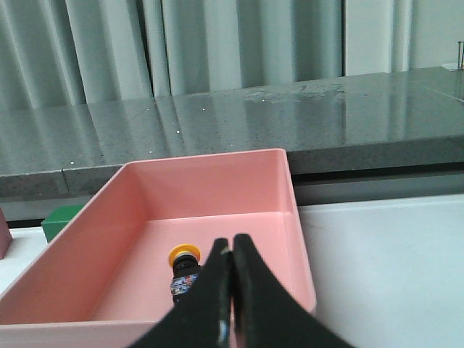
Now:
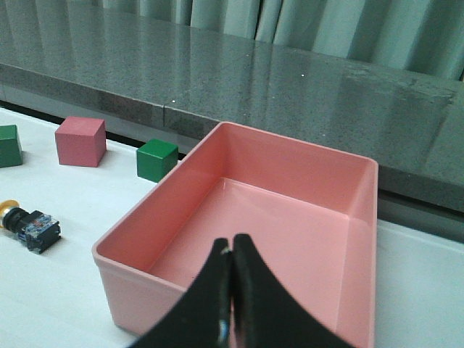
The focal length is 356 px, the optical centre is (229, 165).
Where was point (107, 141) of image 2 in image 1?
[12, 230]
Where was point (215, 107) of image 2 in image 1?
[119, 155]
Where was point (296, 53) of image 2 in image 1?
[195, 95]
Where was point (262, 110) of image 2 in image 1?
[168, 144]
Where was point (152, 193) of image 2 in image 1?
[51, 247]
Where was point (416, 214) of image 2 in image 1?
[340, 187]
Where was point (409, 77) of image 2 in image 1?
[299, 86]
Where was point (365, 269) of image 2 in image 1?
[296, 239]
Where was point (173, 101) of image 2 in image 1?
[72, 162]
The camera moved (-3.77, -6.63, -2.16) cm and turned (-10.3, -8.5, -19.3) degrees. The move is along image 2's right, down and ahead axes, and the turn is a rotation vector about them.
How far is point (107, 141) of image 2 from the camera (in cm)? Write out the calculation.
Same point in image 1: (12, 230)
Lens distortion: small
Corrected for the turn = (12, 230) rotated by (10.3, 8.5, 19.3) degrees = (80, 103)
Disparity in y = 103 - 141 = -38 px
Pixels from centre = 103 - 165 = -62 px
Depth = (focal length × move down - pixels from centre × move ahead) / disparity = (356 × (-6.63) - (-62) × (-2.16)) / (-38) = (-2360.28 - 133.92) / (-38) = -2494.2 / (-38) = 65.6 cm
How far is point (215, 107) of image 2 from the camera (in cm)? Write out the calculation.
Same point in image 1: (119, 155)
Lens distortion: small
Corrected for the turn = (119, 155) rotated by (10.3, 8.5, 19.3) degrees = (192, 65)
Disparity in y = 65 - 107 = -42 px
Pixels from centre = 65 - 165 = -100 px
Depth = (focal length × move down - pixels from centre × move ahead) / disparity = (356 × (-6.63) - (-100) × (-2.16)) / (-42) = (-2360.28 - 216) / (-42) = -2576.28 / (-42) = 61.3 cm
